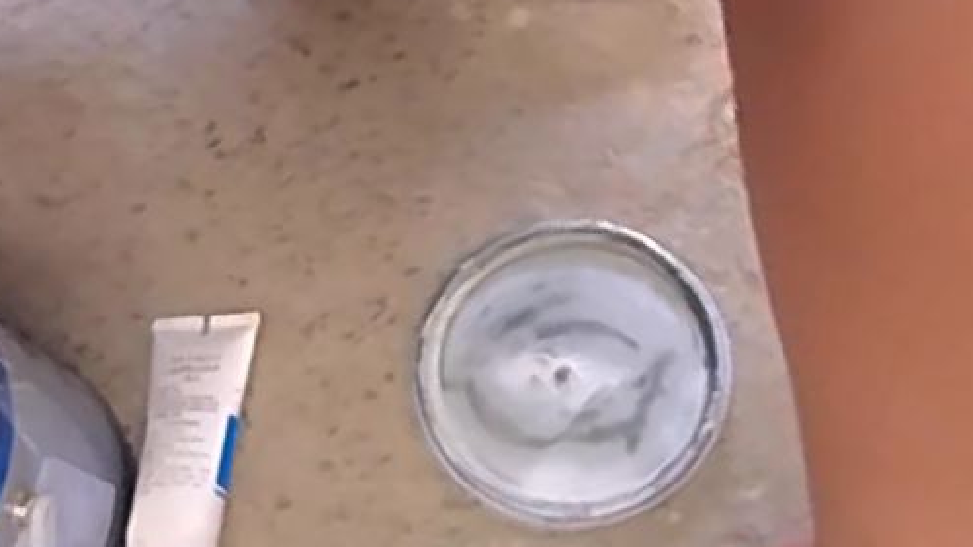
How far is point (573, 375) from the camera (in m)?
0.543
